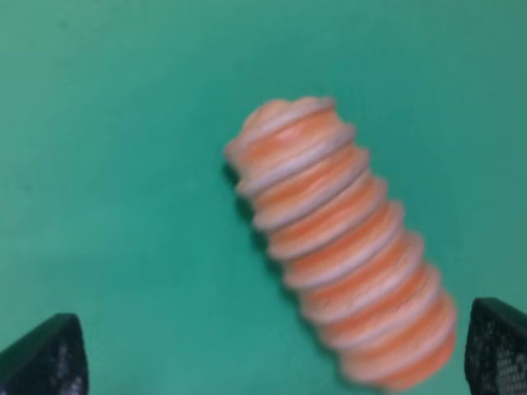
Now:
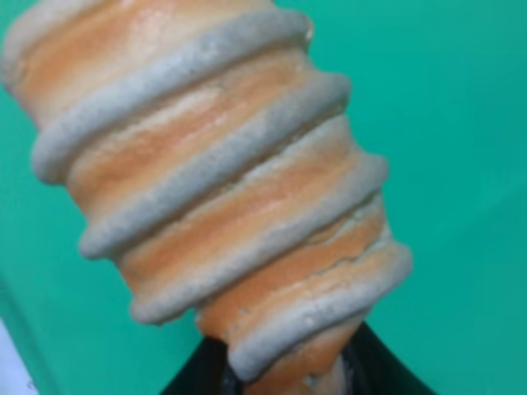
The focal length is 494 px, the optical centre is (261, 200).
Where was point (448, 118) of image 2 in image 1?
out of view
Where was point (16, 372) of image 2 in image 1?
out of view
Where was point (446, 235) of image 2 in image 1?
out of view
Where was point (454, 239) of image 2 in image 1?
out of view
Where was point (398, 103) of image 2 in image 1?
out of view
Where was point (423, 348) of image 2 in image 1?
out of view
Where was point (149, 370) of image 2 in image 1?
out of view
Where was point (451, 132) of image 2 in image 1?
out of view
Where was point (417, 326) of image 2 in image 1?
out of view
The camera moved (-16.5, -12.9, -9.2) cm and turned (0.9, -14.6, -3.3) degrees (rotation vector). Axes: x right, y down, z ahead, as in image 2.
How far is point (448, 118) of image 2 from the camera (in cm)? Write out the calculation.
Match in image 1: out of view, so can't triangulate
Estimated depth: about 30.3 cm
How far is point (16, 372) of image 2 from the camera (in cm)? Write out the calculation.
Match in image 1: out of view, so can't triangulate
Estimated depth: about 28.5 cm
